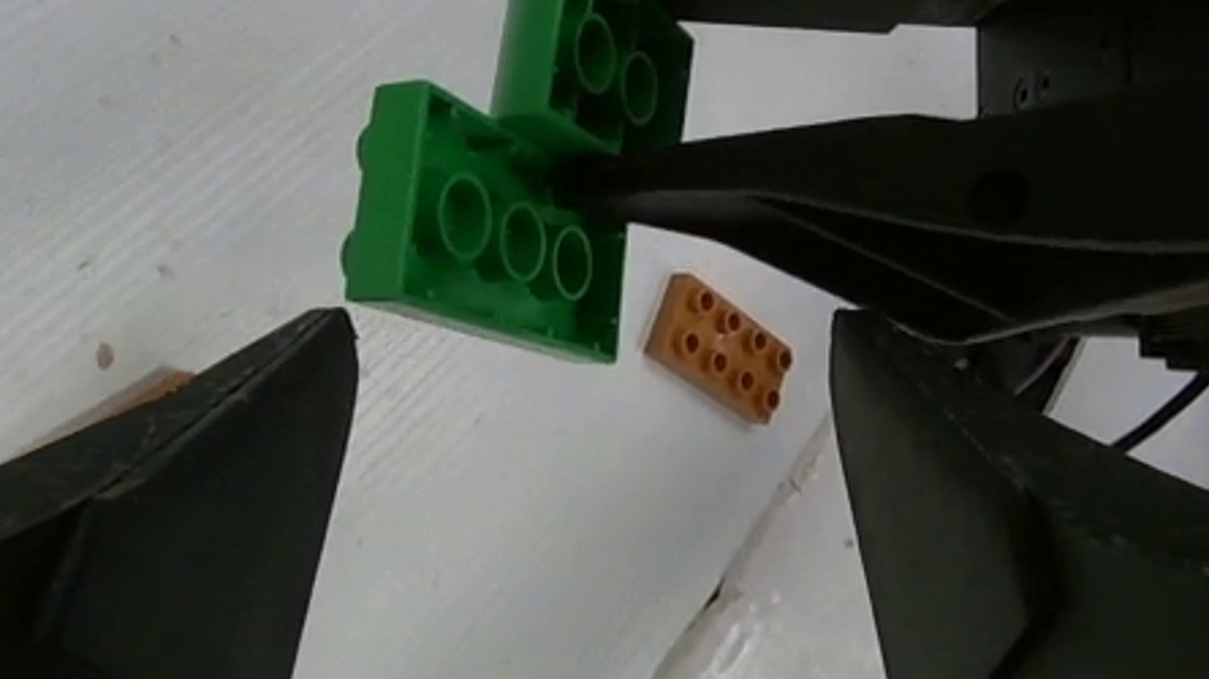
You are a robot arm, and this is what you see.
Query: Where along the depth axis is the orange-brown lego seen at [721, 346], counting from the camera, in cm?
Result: Approximately 38.4 cm
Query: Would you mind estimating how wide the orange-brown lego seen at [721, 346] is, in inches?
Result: Approximately 1.3 in
